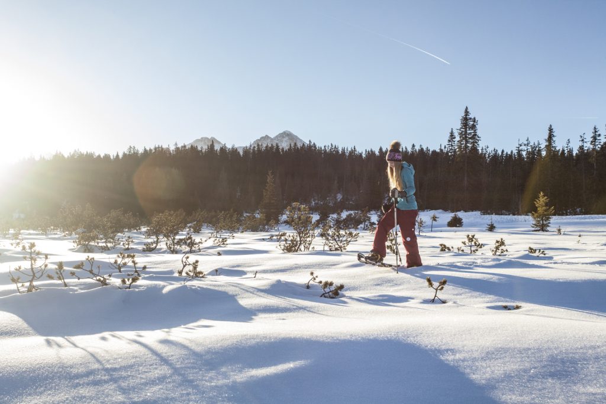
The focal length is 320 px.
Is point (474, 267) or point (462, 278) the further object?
point (474, 267)

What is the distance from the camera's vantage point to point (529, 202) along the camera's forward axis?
41.8 meters

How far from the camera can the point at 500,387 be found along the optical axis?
116 cm

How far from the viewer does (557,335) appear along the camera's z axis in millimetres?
1606

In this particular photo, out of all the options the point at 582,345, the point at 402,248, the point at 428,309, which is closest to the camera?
the point at 582,345

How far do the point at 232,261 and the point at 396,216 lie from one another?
8.21ft

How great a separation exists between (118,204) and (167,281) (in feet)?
183

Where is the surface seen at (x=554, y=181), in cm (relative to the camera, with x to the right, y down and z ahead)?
(2966, -238, 3822)

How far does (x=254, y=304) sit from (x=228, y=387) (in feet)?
4.33

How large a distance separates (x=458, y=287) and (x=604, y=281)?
131 cm

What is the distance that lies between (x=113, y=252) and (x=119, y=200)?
51993 mm

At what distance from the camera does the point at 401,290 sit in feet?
10.4

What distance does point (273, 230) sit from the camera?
2092 cm

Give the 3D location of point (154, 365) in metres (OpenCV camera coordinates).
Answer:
(-0.59, 0.65, 1.28)

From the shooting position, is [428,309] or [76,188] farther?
[76,188]

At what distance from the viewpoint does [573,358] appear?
4.45ft

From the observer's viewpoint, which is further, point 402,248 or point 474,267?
point 402,248

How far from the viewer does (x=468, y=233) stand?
13.7 metres

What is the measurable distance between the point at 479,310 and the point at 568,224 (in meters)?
18.5

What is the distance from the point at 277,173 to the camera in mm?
60406

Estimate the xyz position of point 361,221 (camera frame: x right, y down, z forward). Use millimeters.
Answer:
(3821, 1267, 21000)

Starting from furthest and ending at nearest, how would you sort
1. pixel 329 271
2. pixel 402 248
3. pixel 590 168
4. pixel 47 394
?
pixel 590 168 > pixel 402 248 > pixel 329 271 > pixel 47 394

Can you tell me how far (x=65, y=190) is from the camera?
59031 millimetres
